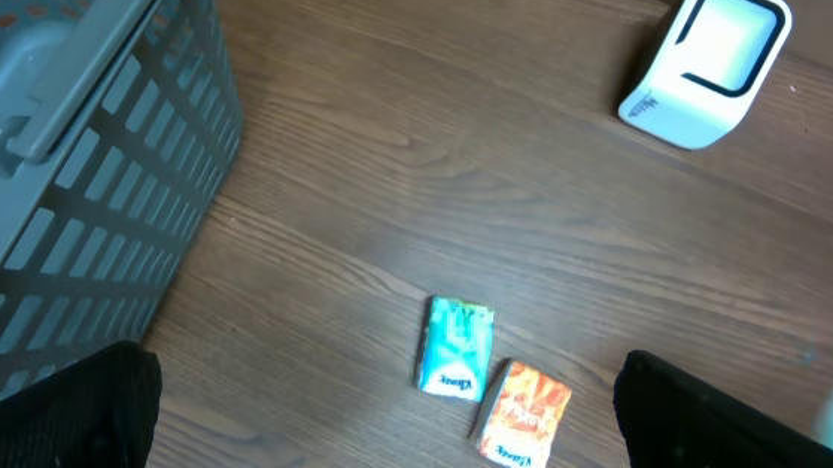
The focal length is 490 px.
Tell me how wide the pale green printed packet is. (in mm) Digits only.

53

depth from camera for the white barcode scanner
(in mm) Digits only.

411

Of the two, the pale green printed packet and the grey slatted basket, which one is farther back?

pale green printed packet

